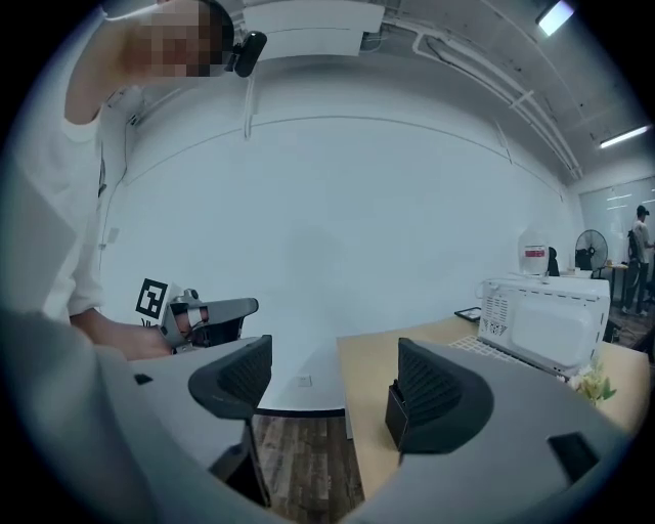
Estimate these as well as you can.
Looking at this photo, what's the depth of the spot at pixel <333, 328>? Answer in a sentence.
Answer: Looking through the camera, the spot at pixel <333, 328> is about 85.8cm away.
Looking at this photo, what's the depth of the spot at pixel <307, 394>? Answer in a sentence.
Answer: Looking through the camera, the spot at pixel <307, 394> is about 84.6cm away.
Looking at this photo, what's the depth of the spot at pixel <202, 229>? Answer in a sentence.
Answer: Looking through the camera, the spot at pixel <202, 229> is about 81.7cm away.
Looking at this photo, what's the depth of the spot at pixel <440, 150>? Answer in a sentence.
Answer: Looking through the camera, the spot at pixel <440, 150> is about 87.3cm away.
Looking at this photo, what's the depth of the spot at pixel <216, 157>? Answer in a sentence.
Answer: Looking through the camera, the spot at pixel <216, 157> is about 80.7cm away.
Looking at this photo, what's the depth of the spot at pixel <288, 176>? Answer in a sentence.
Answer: Looking through the camera, the spot at pixel <288, 176> is about 83.5cm away.
